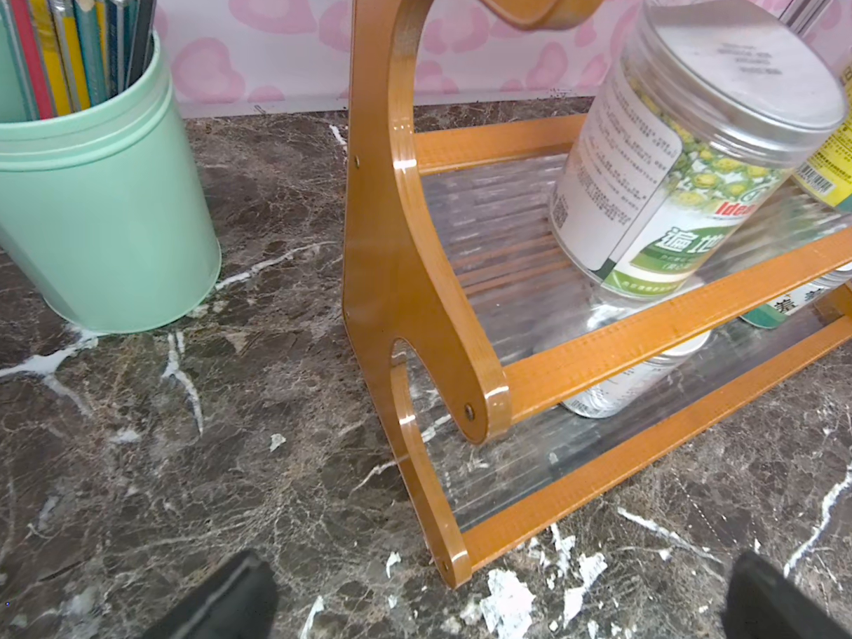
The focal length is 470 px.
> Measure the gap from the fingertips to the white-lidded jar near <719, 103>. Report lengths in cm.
15 cm.
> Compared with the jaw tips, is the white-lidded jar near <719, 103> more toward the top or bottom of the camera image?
Top.
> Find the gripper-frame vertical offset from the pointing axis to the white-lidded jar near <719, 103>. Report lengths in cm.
Up 7 cm.
